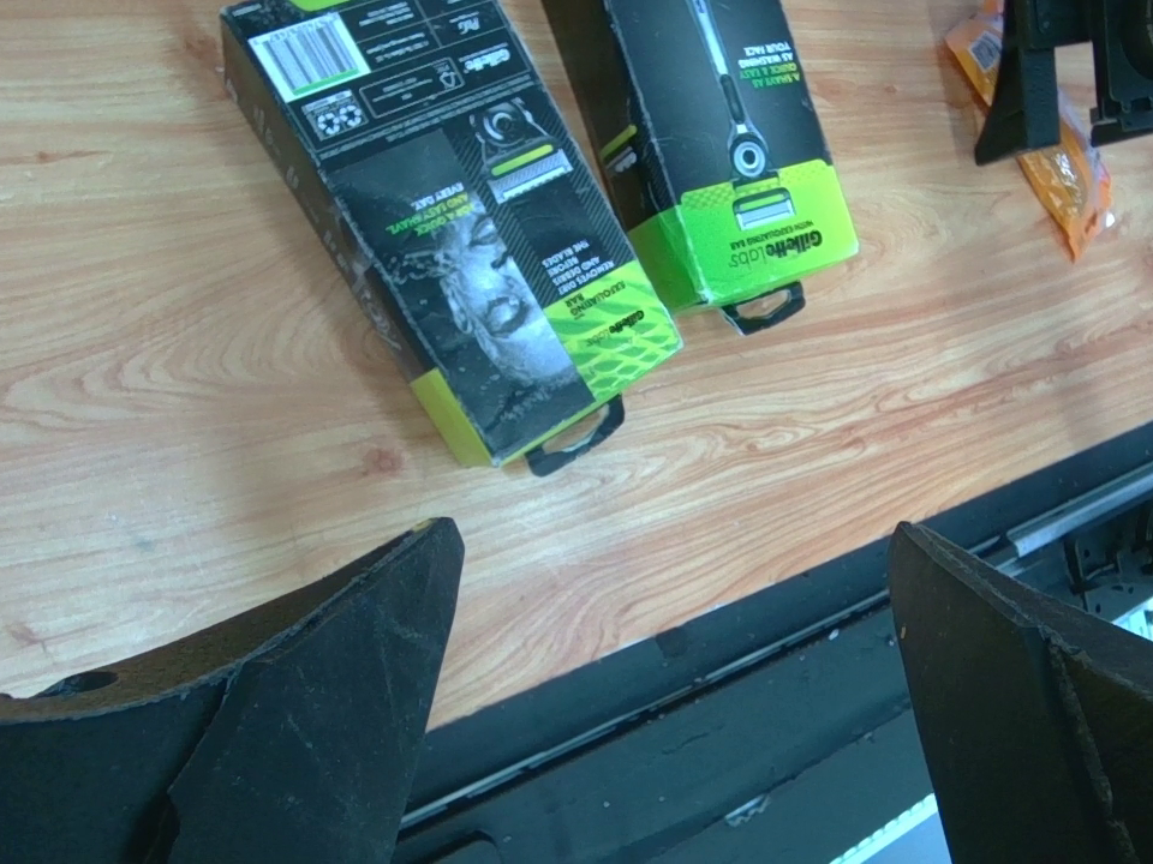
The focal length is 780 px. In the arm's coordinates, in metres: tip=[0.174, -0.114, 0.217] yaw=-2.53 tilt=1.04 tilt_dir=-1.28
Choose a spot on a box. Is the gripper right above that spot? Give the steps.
Box: at (386, 88)
Going straight down, the gripper lands at: (442, 516)
Error right in the picture ≈ -0.039 m
Error up in the picture ≈ 0.155 m
Picture right, in the arm's axes = (cos(yaw), sin(yaw)) = (cos(-2.53), sin(-2.53)) = (-0.819, -0.574)
Picture up, in the arm's axes = (-sin(yaw), cos(yaw)) = (0.574, -0.819)
Move = error right * picture right + error up * picture up = -0.039 * (-0.819, -0.574) + 0.155 * (0.574, -0.819) = (0.121, -0.105) m
Goal = tip + move = (0.174, -0.114) + (0.121, -0.105) = (0.295, -0.219) m
Length of the move = sqrt(0.121^2 + (-0.105)^2) = 0.160 m
Lined up (within 0.02 m)? 0.160 >= 0.02, so no
